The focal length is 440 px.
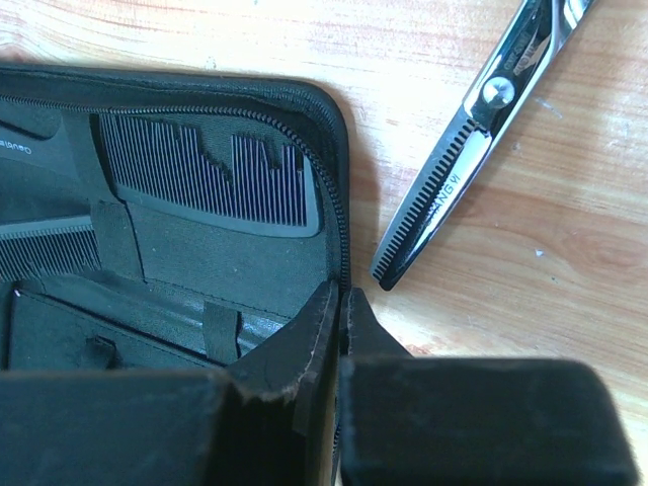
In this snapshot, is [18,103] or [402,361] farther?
[18,103]

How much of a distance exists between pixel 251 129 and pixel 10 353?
229 millimetres

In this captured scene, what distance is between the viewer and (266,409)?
0.046m

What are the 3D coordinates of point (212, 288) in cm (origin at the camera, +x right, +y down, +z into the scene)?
(-4.5, 1.8, 18.1)

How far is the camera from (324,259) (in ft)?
0.485

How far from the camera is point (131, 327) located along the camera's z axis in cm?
21.9

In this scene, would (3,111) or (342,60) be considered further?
(3,111)

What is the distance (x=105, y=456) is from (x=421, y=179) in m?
0.103

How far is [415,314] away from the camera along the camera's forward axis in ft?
0.479

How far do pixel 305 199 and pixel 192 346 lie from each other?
0.341 feet

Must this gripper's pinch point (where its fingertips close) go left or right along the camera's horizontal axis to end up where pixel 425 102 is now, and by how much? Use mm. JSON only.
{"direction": "right", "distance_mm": 21}

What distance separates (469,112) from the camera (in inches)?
4.02

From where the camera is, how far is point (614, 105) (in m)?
0.093

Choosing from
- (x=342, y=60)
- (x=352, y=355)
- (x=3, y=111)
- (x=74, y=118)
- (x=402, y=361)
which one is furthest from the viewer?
(x=3, y=111)

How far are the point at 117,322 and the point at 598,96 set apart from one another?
8.70 inches

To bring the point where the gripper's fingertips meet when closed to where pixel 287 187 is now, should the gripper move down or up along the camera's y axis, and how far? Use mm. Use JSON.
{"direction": "up", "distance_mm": 35}

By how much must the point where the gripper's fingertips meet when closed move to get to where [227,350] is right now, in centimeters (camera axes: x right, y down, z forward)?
(-4.8, 2.9, 4.2)

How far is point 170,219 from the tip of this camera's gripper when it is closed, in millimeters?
75

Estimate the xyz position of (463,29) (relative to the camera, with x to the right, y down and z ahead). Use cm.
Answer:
(3.3, -5.1, 10.1)

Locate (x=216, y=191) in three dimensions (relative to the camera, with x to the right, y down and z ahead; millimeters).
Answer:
(-37, -18, 153)

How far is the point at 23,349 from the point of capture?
0.261 m

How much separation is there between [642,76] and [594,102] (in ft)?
0.033

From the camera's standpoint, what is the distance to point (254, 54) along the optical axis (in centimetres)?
13.2

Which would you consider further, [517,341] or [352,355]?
[517,341]

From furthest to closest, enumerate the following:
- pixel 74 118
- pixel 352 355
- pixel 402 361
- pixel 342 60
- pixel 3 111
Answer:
1. pixel 3 111
2. pixel 74 118
3. pixel 342 60
4. pixel 352 355
5. pixel 402 361

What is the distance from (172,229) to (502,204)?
12.4 centimetres

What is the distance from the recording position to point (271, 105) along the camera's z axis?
131mm
